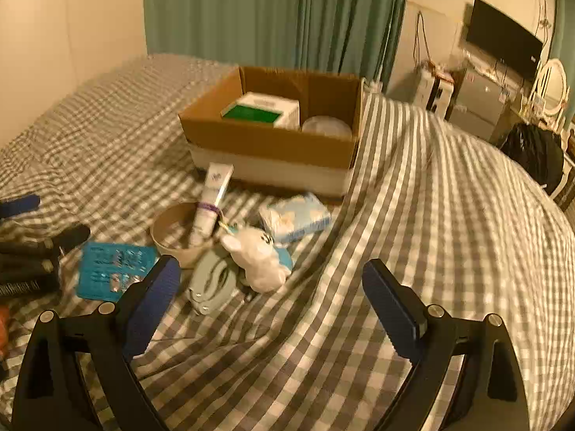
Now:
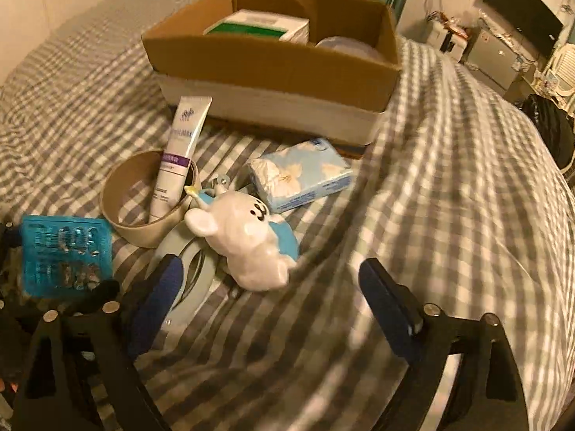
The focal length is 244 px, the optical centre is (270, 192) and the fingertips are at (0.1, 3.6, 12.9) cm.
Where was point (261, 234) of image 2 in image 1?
[268, 252]
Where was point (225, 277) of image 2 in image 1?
[242, 287]
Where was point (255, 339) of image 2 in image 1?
[263, 322]
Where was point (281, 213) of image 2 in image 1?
[281, 243]
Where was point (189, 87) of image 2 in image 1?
[214, 156]
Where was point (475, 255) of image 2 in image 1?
[421, 261]
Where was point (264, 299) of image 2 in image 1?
[270, 298]
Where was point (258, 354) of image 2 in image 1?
[264, 331]
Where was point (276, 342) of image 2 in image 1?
[277, 322]
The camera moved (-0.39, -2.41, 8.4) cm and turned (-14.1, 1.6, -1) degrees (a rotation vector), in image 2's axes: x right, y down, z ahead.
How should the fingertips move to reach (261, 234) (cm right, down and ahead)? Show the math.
Match in image 1: (268, 252)
Lens distortion: small
With the camera's turn undone = (268, 252) rotated by (14.1, -1.6, 1) degrees = (261, 191)
Disparity in y = 191 - 234 = -43 px
Pixels from centre = 191 - 192 = -1 px
Depth = (focal length * move down - pixels from centre * move ahead) / disparity = (244 * (-2.41) - (-1) * 8.4) / (-43) = (-588.04 - (-8.4)) / (-43) = -579.64 / (-43) = 13.5 cm
Right of the camera = (x - centre x) * depth / focal length = (261 - 270) * 13.5 / 244 = -0.5 cm
Down from the camera = (y - centre y) * depth / focal length = (234 - 192) * 13.5 / 244 = 2.3 cm
Offset = (right, down, depth) - fingertips = (-0.5, 2.3, 13.5) - (0.1, 3.6, 12.9) = (-0.6, -1.3, 0.6) cm
Between the fingers? maybe
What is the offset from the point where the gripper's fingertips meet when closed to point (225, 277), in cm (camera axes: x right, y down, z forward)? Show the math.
Match in image 1: (242, 287)
Lens distortion: small
With the camera's turn undone = (242, 287) rotated by (14.1, -1.6, 1) degrees = (236, 222)
Disparity in y = 222 - 277 = -55 px
Pixels from centre = 222 - 192 = 30 px
Depth = (focal length * move down - pixels from centre * move ahead) / disparity = (244 * (-2.41) - 30 * 8.4) / (-55) = (-588.04 - 252) / (-55) = -840.04 / (-55) = 15.3 cm
Right of the camera ≈ -3.0 cm
Down from the camera ≈ 5.7 cm
Offset = (right, down, depth) - fingertips = (-3.0, 5.7, 15.3) - (0.1, 3.6, 12.9) = (-3.1, 2.1, 2.4) cm
Between the fingers? no
